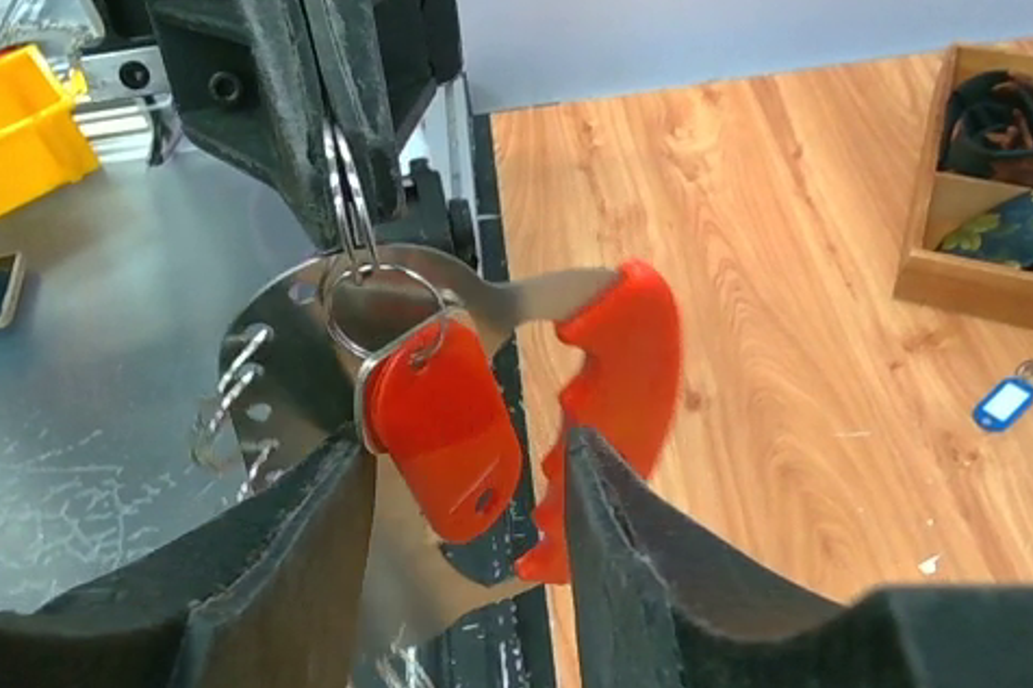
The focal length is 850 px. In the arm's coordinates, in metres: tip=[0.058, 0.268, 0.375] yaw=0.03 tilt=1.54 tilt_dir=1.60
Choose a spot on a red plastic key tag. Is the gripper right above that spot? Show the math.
Red plastic key tag: at (435, 406)
Going straight down, the gripper lands at: (466, 446)
Gap right in the picture: about 0.000 m
Gap up in the picture: about -0.012 m (measured parallel to the ground, though from here the point appears above the landing spot)
Picture right, in the arm's axes = (cos(yaw), sin(yaw)) = (cos(0.03), sin(0.03)) = (1.000, 0.030)
Picture up, in the arm's axes = (-sin(yaw), cos(yaw)) = (-0.030, 1.000)
Move = gap right * picture right + gap up * picture up = 0.000 * (1.000, 0.030) + (-0.012) * (-0.030, 1.000) = (0.000, -0.012) m
Goal = tip + move = (0.058, 0.268) + (0.000, -0.012) = (0.058, 0.256) m
Length of the move = sqrt(0.000^2 + (-0.012)^2) = 0.012 m
Lined up (within 0.02 m)? 0.012 < 0.02, so yes
